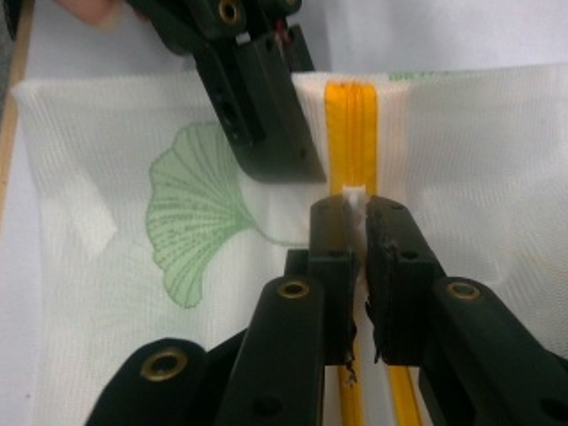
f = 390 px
Input: If I drew a straight line from the surface at <508, 206> to the surface at <71, 187>, how long would it be? Round it.
Output: 0.13 metres
Input: Would you say the surface at <137, 98> is behind the surface at <205, 322>, depth-wise, from the camera's view? (yes/no)
Output: yes
Input: Work out which of the surface at <508, 206> and the surface at <54, 39> is closer to the camera.
Output: the surface at <508, 206>
Input: Camera-to-surface at <71, 187> range? Round it.
Output: 0.11 metres
